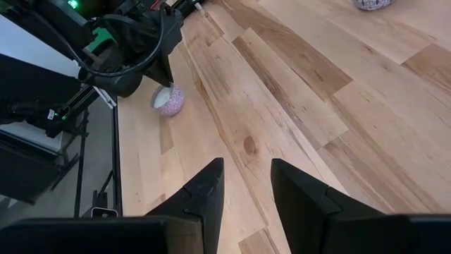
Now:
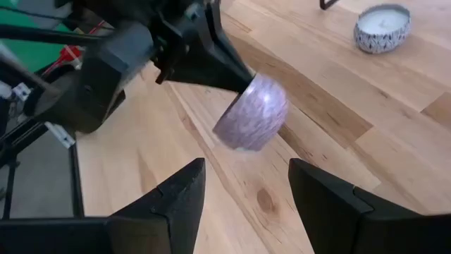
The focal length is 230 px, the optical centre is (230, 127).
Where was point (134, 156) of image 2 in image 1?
[156, 114]
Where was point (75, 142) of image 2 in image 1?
[116, 104]
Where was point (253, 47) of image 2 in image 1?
[261, 15]
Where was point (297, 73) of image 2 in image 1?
[294, 35]
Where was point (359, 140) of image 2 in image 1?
[337, 92]
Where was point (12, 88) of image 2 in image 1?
[73, 61]
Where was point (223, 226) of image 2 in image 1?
hidden
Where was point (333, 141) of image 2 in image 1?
[314, 95]
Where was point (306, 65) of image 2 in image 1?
[305, 27]
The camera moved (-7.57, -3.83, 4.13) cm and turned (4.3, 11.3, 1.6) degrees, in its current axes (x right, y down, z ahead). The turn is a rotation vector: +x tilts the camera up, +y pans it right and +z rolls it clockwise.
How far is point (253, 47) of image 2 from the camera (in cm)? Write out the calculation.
Match in image 1: (261, 15)
Lens distortion: small
Corrected for the turn = (261, 15) rotated by (-4.3, -11.3, -1.6) degrees = (212, 36)
Shift in x = 212 - 253 = -41 px
Pixels from centre = 212 - 230 = -18 px
Depth = (focal length * move right - pixels from centre * move ahead) / shift = (230 * (-7.57) - (-18) * 4.13) / (-41) = (-1741.1 - (-74.34)) / (-41) = -1666.76 / (-41) = 40.7 cm
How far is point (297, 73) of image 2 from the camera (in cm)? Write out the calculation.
Match in image 1: (294, 35)
Lens distortion: small
Corrected for the turn = (294, 35) rotated by (-4.3, -11.3, -1.6) degrees = (244, 56)
Shift in x = 244 - 297 = -53 px
Pixels from centre = 244 - 230 = 14 px
Depth = (focal length * move right - pixels from centre * move ahead) / shift = (230 * (-7.57) - 14 * 4.13) / (-53) = (-1741.1 - 57.82) / (-53) = -1798.92 / (-53) = 33.9 cm
